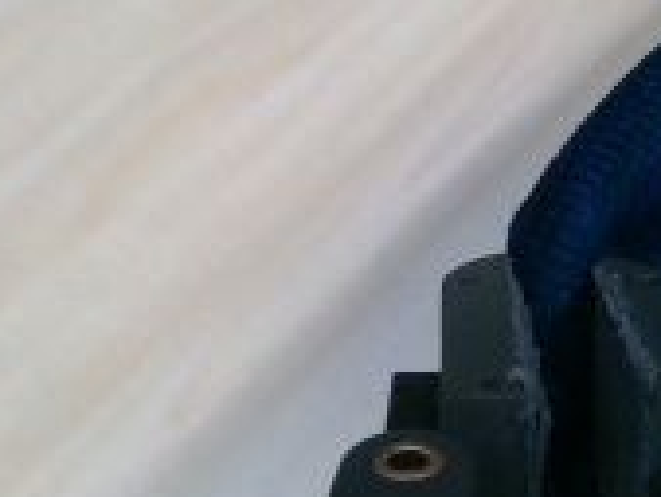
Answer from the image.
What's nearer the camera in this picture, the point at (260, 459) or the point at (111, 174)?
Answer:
The point at (260, 459).
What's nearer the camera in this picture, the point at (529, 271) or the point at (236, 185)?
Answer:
The point at (529, 271).
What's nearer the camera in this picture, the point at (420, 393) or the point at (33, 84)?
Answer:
The point at (420, 393).
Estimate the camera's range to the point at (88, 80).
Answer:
Around 30.7cm.
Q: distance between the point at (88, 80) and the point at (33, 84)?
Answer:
Around 1.9cm.
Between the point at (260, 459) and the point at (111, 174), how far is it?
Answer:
Around 10.8cm.
